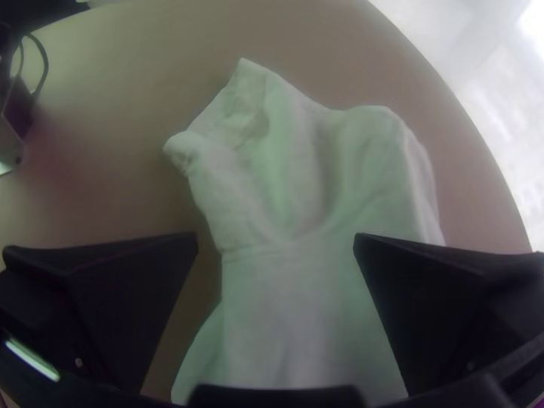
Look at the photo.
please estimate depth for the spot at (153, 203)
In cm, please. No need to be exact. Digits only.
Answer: 20
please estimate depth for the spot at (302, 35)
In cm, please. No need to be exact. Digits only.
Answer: 32
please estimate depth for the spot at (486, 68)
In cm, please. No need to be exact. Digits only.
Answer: 39
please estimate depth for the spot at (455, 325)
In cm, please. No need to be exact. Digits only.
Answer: 5
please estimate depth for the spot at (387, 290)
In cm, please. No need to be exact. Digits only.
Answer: 8
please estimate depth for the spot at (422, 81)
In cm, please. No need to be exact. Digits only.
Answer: 35
